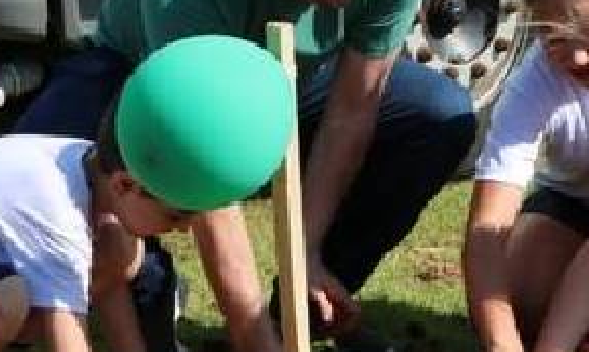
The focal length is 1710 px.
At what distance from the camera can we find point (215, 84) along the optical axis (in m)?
2.66

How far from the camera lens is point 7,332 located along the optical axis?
316cm

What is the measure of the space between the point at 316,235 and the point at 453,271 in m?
1.12

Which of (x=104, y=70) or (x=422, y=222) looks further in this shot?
(x=422, y=222)

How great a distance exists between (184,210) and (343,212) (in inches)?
49.7

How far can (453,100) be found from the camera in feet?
13.5

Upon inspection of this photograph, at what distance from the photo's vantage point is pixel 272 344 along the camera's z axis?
3.30 m

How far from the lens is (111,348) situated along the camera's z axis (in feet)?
13.0

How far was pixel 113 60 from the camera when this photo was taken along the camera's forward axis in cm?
398

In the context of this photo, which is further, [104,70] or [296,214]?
[104,70]

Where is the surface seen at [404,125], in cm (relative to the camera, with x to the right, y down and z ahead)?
(26, -12, 407)

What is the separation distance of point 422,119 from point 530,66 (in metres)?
0.52

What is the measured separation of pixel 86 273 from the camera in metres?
3.13

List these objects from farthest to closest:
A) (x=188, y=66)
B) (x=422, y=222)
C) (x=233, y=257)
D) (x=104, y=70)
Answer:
(x=422, y=222), (x=104, y=70), (x=233, y=257), (x=188, y=66)

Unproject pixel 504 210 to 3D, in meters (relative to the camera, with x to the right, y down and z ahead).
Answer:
(0.43, 0.07, 3.49)

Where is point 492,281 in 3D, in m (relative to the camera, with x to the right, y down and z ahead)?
(0.40, 0.21, 3.42)

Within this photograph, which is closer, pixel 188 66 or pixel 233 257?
pixel 188 66

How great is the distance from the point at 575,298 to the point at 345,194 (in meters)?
0.78

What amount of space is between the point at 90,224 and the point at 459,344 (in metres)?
1.30

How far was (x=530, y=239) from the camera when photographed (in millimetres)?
3848

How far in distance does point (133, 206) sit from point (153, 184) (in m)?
0.25

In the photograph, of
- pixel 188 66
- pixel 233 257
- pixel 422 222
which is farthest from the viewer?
pixel 422 222

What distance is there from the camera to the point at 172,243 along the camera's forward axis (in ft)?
16.9
